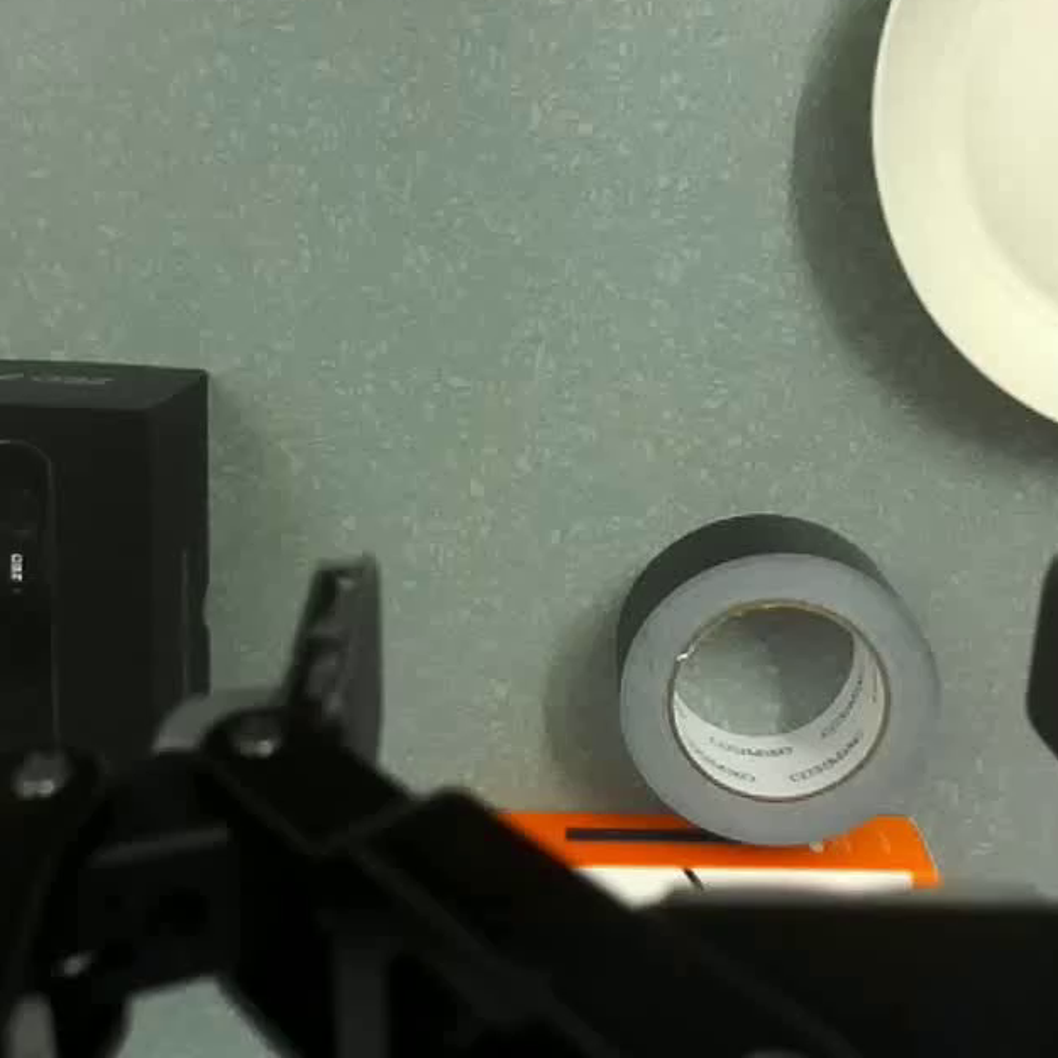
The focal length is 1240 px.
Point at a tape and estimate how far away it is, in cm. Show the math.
Position in the image: (784, 789)
Edges: (620, 679), (936, 679)
Size in pixels = 936 - 620 = 316 px
Physical size ~ 11.6 cm
Depth = focal length * physical size / size in pixels = 1240 * 11.6 / 316 = 45.5 cm
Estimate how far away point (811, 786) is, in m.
0.483
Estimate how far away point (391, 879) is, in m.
0.089
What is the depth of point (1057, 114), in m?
0.458
